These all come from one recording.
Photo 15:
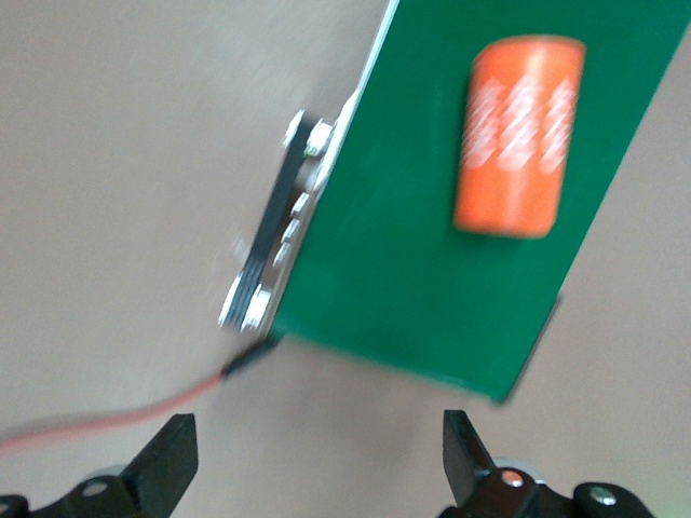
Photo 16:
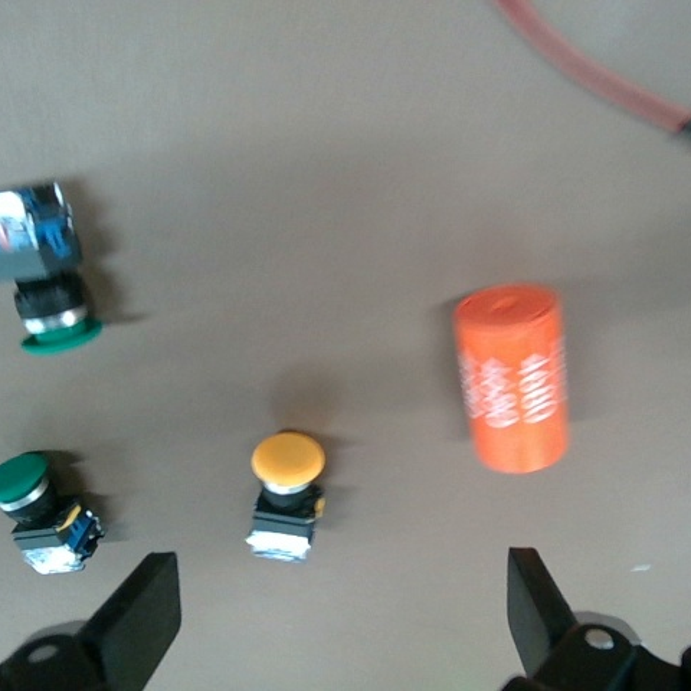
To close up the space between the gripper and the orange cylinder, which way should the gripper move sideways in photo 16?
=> Right
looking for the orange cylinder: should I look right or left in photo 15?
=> Right
